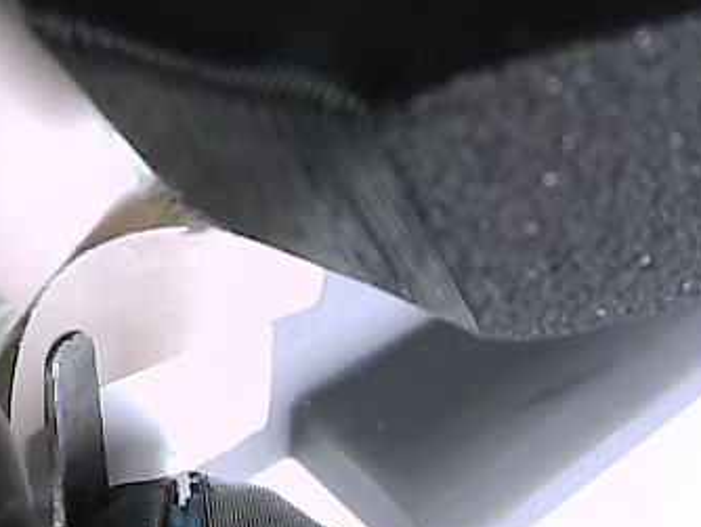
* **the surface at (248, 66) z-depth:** 6.4 centimeters
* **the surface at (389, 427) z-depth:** 13.3 centimeters
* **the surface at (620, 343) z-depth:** 14.4 centimeters
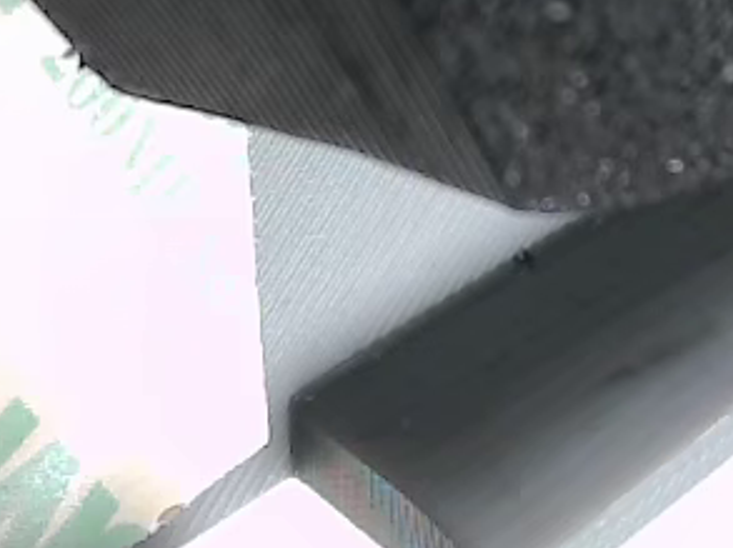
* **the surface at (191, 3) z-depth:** 6.4 centimeters
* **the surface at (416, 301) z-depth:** 12.6 centimeters
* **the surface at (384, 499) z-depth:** 11.8 centimeters
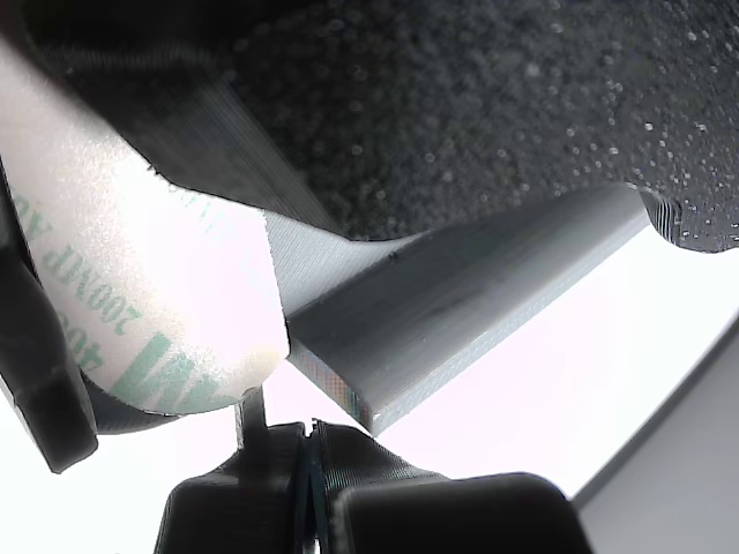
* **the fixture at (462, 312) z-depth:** 12.5 centimeters
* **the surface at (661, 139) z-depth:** 6.1 centimeters
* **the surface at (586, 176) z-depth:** 6.5 centimeters
